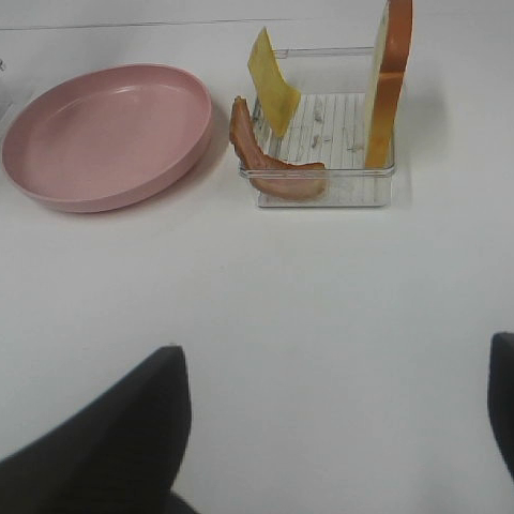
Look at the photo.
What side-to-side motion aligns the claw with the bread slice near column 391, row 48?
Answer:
0.054 m right
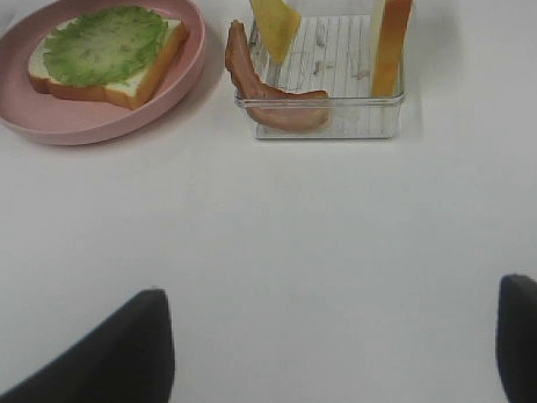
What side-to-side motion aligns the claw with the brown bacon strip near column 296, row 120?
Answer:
0.016 m left
